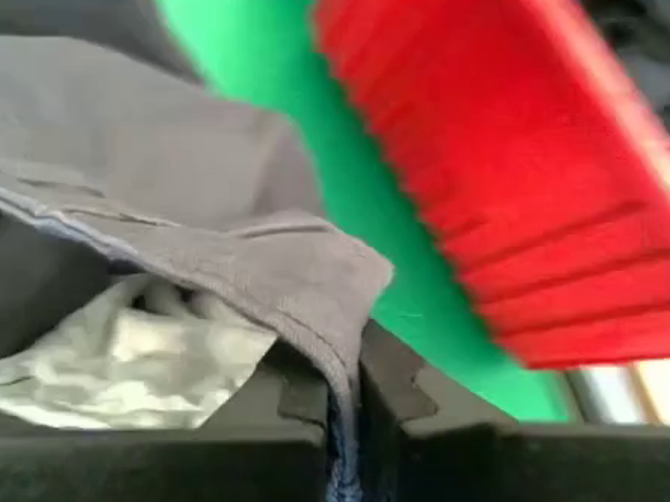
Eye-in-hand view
Question: Is pixel (646, 71) more in the foreground than pixel (398, 334)? True or false?
Answer: False

Question: When you look at this picture and think about how far things are from the camera, which would you say is nearer, pixel (386, 446) or pixel (378, 177)?
Answer: Pixel (386, 446)

Question: How far does pixel (581, 224) lie from the point of view of this shot, in mm?
Answer: 354 mm

Question: What distance is pixel (542, 342) from the camera at, in mm?
Answer: 428 mm

